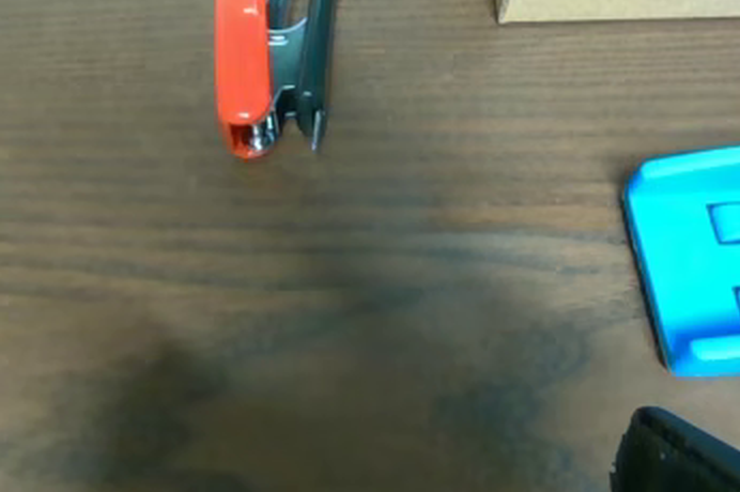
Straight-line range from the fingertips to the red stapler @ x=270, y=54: 0.13 meters.
